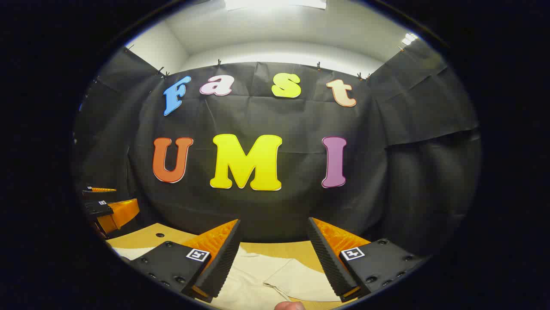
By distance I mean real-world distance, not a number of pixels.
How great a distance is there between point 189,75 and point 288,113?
866 millimetres

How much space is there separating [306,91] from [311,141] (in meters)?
0.41

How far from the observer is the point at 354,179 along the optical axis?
713 millimetres

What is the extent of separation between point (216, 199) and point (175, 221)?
1.126ft

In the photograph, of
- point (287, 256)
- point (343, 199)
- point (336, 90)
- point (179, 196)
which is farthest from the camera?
point (336, 90)

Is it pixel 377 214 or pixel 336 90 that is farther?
pixel 336 90

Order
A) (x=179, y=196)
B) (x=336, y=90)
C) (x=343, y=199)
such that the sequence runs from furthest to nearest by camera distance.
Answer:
1. (x=336, y=90)
2. (x=343, y=199)
3. (x=179, y=196)

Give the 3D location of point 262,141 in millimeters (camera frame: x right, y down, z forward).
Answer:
(-67, -96, 692)

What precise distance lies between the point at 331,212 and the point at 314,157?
365 mm

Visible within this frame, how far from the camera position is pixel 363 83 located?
91.1cm

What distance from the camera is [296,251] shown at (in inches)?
20.71

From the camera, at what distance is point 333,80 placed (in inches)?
34.04

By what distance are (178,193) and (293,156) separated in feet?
2.18

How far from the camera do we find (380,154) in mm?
754

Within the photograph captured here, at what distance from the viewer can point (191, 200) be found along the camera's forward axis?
59.9 centimetres

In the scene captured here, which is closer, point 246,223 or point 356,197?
point 246,223

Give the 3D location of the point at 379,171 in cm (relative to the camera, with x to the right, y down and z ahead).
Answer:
(68.9, 9.7, 72.4)

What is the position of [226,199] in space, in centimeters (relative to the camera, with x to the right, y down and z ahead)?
(-24.2, 22.5, 62.1)

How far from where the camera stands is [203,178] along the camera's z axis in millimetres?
630

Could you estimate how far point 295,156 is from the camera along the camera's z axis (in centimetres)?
69.8

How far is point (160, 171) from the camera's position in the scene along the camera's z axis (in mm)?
596

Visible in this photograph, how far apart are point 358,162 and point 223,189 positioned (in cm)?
78.4
